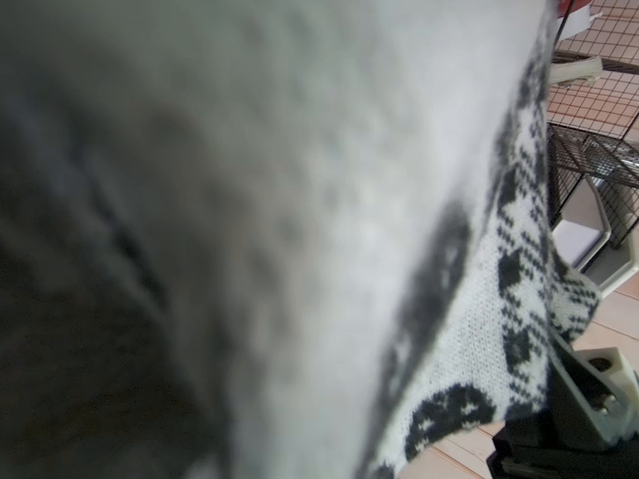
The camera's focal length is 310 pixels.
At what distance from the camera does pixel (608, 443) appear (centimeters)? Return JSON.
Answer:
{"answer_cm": 18.1}
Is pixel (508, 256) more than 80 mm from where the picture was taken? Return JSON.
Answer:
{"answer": true}
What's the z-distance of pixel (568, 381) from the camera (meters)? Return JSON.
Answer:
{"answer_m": 0.198}
